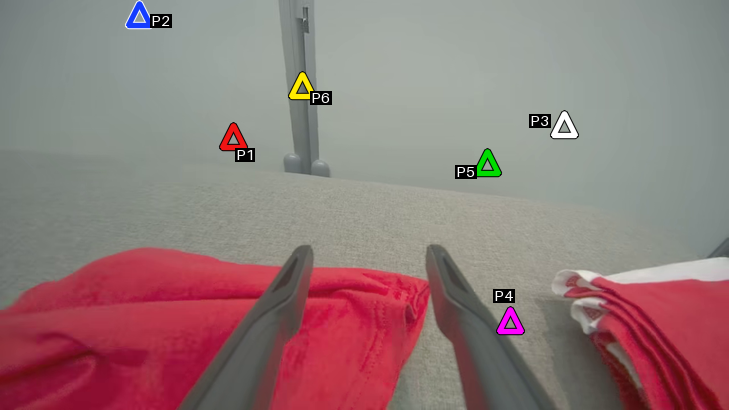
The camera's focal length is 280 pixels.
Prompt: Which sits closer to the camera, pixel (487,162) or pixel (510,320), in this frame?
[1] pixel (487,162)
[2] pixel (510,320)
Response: 2

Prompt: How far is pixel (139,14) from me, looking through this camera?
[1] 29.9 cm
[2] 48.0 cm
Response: 2

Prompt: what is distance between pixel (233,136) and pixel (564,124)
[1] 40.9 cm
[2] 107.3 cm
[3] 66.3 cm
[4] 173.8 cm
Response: 3

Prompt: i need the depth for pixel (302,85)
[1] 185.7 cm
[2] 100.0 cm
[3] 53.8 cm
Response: 3

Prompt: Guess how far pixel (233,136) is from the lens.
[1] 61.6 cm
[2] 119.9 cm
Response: 1

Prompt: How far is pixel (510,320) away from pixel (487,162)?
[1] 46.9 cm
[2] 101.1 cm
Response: 1

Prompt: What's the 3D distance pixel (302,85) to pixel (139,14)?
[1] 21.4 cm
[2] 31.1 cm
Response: 2

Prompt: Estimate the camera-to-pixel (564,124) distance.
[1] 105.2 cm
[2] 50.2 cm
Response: 2

